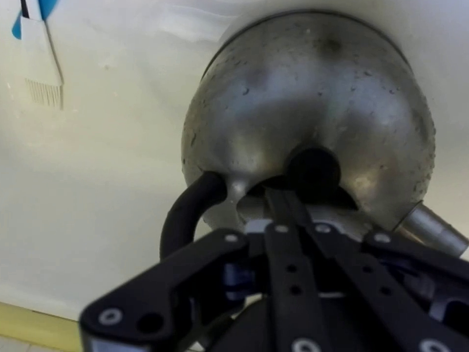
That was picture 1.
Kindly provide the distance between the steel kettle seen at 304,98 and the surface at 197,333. My estimate is 0.14 meters.
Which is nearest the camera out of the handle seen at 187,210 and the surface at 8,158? The handle seen at 187,210 is the nearer one.
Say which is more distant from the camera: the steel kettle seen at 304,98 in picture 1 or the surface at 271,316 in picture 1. That would be the steel kettle seen at 304,98 in picture 1.
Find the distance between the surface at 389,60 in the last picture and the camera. The surface at 389,60 in the last picture sits about 0.23 meters away.
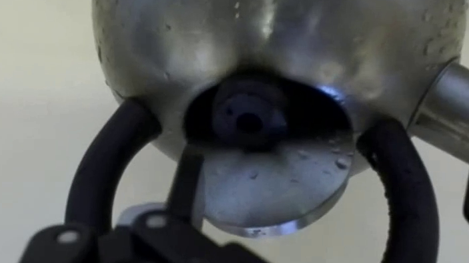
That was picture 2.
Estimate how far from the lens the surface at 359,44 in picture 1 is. Roughly 0.23 meters.
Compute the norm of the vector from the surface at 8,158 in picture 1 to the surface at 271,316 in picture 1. Best guess: 0.40 meters.
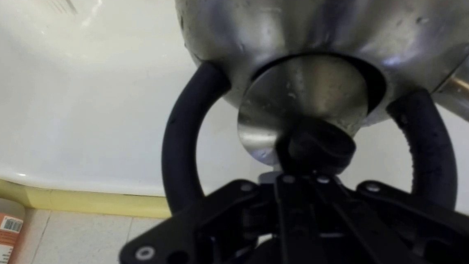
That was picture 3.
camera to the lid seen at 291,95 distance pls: That's 0.13 meters.
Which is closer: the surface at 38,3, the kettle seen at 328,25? The nearer one is the kettle seen at 328,25.
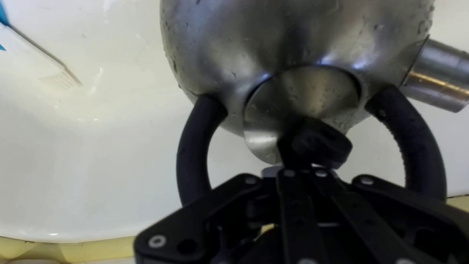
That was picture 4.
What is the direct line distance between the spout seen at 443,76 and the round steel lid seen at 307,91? approx 0.07 meters
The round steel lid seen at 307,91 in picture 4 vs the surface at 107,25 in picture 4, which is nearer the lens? the round steel lid seen at 307,91 in picture 4
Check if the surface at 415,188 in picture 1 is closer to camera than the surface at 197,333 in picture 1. no
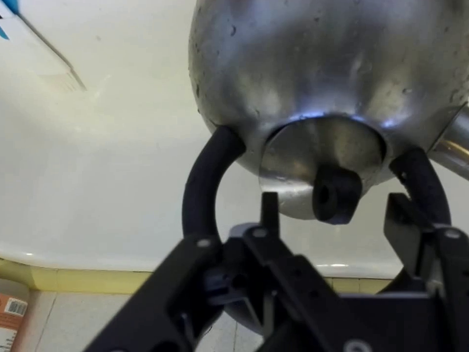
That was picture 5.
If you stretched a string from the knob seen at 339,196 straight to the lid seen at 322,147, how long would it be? I get 0.02 meters.
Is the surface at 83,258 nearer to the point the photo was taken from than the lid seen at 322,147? no
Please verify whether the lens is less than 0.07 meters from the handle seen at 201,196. no
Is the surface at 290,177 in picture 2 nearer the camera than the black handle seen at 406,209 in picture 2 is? no
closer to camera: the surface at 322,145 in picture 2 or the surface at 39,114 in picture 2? The surface at 322,145 in picture 2 is closer.
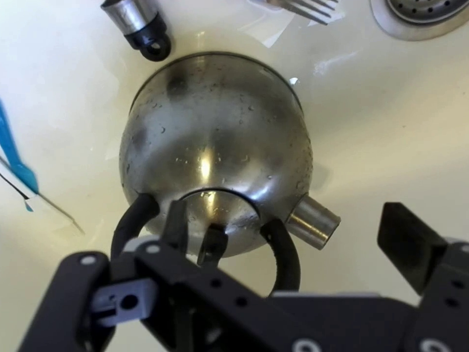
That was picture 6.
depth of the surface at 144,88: Roughly 0.34 meters from the viewpoint.
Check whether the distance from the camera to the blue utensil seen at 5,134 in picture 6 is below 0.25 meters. no
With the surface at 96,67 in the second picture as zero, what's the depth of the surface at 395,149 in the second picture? Estimated -0.20 meters.
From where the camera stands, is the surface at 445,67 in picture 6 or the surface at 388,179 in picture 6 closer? The surface at 445,67 in picture 6 sits closer.
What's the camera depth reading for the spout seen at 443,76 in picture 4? Its depth is about 0.14 meters.
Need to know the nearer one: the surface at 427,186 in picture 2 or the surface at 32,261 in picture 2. It looks like the surface at 32,261 in picture 2 is nearer.
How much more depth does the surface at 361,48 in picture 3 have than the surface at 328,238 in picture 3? My estimate is 0.02 meters.
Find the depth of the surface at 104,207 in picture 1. 0.38 meters or so.
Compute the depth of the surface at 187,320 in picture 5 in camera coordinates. I'd say 0.10 meters.
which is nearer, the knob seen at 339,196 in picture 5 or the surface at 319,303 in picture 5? The surface at 319,303 in picture 5 is closer.
